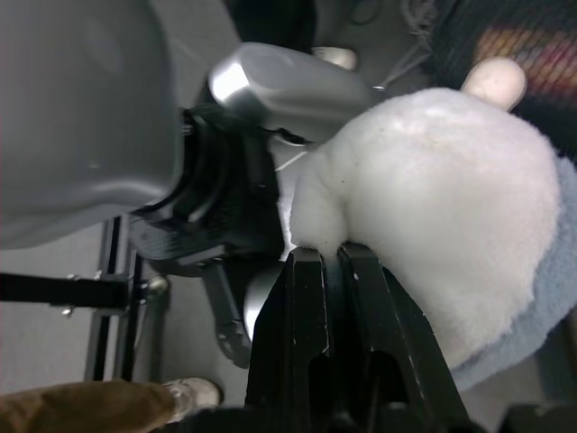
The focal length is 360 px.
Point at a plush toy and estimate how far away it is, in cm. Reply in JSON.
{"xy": [451, 180], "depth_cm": 8.9}
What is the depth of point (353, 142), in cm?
10.2
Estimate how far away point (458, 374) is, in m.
0.101
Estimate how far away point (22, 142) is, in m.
0.138
